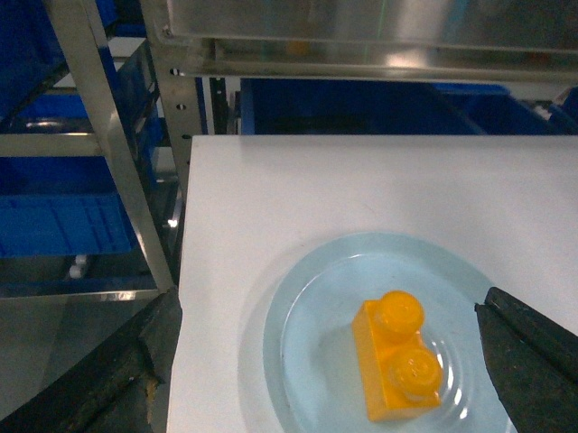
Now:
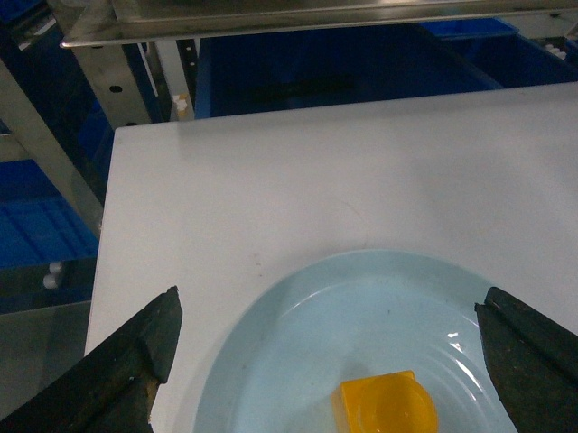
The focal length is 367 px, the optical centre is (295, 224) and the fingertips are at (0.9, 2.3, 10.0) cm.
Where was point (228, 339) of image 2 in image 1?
[283, 280]
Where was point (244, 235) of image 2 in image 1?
[289, 218]
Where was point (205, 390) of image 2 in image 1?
[269, 313]
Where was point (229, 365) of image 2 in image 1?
[283, 300]
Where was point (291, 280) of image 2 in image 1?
[325, 248]
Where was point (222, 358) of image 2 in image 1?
[279, 292]
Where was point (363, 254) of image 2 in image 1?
[376, 235]
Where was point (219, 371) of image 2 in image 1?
[277, 300]
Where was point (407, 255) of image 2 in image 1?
[408, 239]
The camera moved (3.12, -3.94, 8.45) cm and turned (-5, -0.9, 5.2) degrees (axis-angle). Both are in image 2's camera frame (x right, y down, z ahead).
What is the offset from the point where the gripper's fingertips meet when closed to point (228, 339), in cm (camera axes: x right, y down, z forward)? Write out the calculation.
Same point in image 1: (283, 280)
Lens distortion: small
With the camera's turn undone = (283, 280) rotated by (5, 0.9, -5.2) degrees = (292, 248)
Parallax in y = 248 - 339 = -91 px
Pixels from centre = 248 - 224 = 24 px
Depth = (focal length * move down - pixels from centre * move ahead) / parallax = (367 * (-3.94) - 24 * 8.45) / (-91) = (-1445.98 - 202.8) / (-91) = -1648.78 / (-91) = 18.1 cm
Right of the camera = (x - centre x) * depth / focal length = (228 - 295) * 18.1 / 367 = -3.3 cm
Down from the camera = (y - centre y) * depth / focal length = (339 - 224) * 18.1 / 367 = 5.7 cm
From the fingertips = (right, down, depth) - fingertips = (-3.3, 5.7, 18.1) - (0.9, 2.3, 10.0) = (-4.2, 3.4, 8.1) cm
Would the fingertips close on that exact spot? no
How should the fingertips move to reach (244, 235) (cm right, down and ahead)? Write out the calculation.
Same point in image 1: (289, 218)
Lens distortion: small
With the camera's turn undone = (289, 218) rotated by (5, 0.9, -5.2) degrees = (293, 186)
Parallax in x = 293 - 244 = 49 px
Pixels from centre = 293 - 295 = -2 px
Depth = (focal length * move right - pixels from centre * move ahead) / parallax = (367 * 3.12 - (-2) * 8.45) / 49 = (1145.04 - (-16.9)) / 49 = 1161.94 / 49 = 23.7 cm
Right of the camera = (x - centre x) * depth / focal length = (244 - 295) * 23.7 / 367 = -3.3 cm
Down from the camera = (y - centre y) * depth / focal length = (235 - 224) * 23.7 / 367 = 0.7 cm
From the fingertips = (right, down, depth) - fingertips = (-3.3, 0.7, 23.7) - (0.9, 2.3, 10.0) = (-4.2, -1.6, 13.7) cm
Would the fingertips close on that exact spot? no
